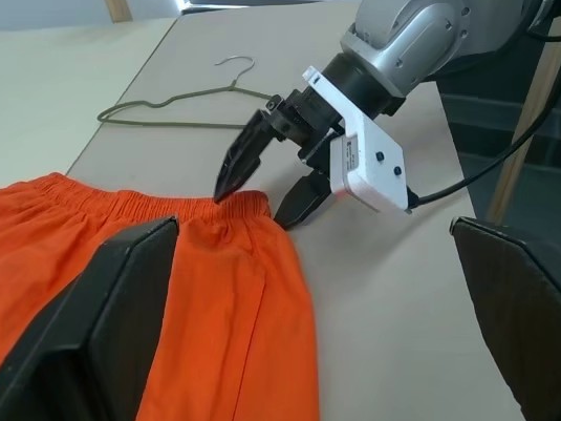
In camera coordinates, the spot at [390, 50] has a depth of 26.7 cm.
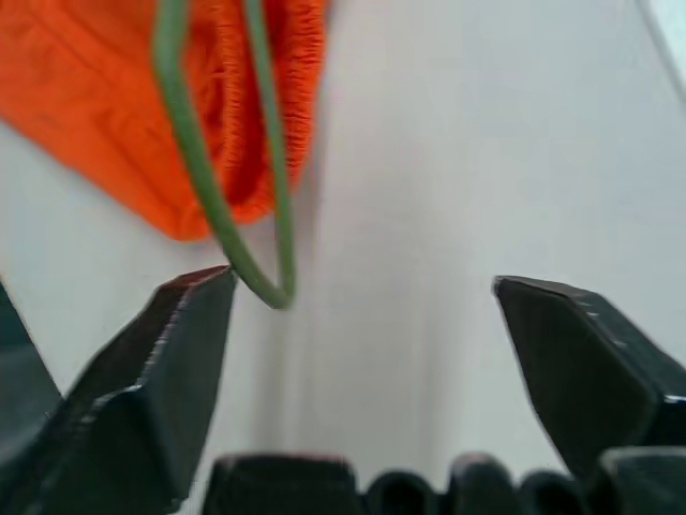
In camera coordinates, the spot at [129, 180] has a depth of 18.2 cm.
